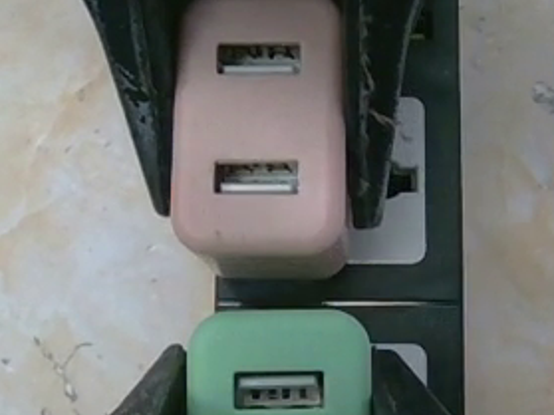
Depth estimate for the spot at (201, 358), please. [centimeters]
11.7 centimetres
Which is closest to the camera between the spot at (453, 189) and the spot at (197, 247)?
the spot at (197, 247)
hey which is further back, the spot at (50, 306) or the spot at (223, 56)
the spot at (50, 306)
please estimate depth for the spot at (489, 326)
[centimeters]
19.3 centimetres
